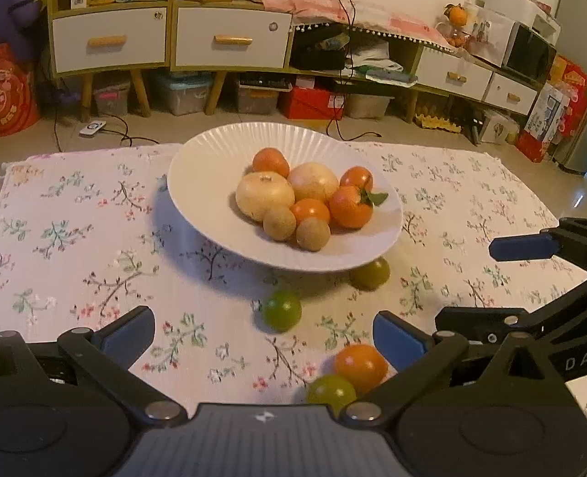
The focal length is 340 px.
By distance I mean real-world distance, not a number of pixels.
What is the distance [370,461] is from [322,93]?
4.103ft

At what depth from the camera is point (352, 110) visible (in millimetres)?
1281

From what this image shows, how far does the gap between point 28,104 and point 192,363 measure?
3.975 feet

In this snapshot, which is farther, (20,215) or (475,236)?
(475,236)

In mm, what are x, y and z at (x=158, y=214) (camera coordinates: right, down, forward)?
(-121, -22, 289)

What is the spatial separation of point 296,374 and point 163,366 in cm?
8.7

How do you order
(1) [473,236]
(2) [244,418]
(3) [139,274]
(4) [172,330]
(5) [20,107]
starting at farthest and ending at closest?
1. (5) [20,107]
2. (1) [473,236]
3. (3) [139,274]
4. (4) [172,330]
5. (2) [244,418]

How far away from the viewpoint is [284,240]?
272 mm

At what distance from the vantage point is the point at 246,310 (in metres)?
0.242

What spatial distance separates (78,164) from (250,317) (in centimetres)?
25.9

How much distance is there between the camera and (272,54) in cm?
99.6

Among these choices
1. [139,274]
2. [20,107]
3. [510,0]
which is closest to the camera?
[139,274]

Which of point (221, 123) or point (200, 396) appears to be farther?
point (221, 123)

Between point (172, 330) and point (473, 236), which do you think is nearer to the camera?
point (172, 330)

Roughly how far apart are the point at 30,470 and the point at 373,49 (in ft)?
4.516

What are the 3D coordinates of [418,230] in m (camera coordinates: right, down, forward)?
(0.133, -0.008, 0.345)

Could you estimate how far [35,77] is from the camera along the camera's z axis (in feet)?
2.794

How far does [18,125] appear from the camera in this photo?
2.802 ft

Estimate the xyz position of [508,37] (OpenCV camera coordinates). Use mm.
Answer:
(1025, -911, 1137)

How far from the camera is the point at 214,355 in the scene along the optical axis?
21.1 cm

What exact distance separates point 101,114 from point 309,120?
75.2cm

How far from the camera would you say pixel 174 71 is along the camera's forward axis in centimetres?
93.7

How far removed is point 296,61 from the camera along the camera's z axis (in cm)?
103.9
